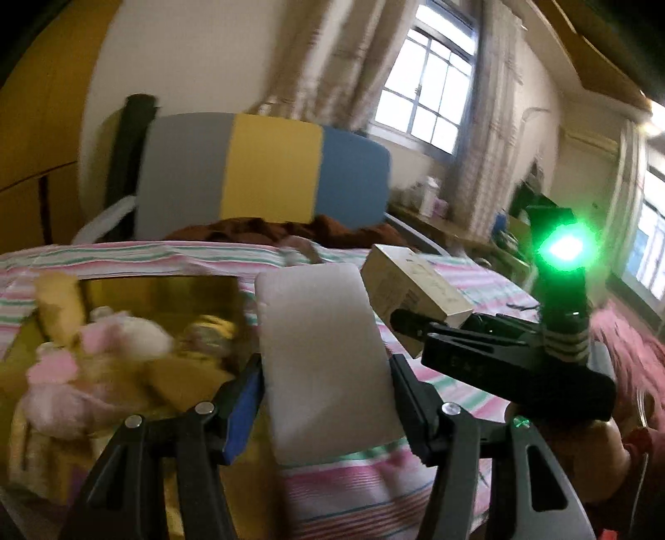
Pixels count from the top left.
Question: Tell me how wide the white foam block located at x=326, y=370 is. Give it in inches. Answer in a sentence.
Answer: For the white foam block located at x=326, y=370, the width is 2.2 inches.

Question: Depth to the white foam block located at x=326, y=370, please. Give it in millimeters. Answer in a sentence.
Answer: From the viewpoint of this photo, the white foam block located at x=326, y=370 is 107 millimeters away.

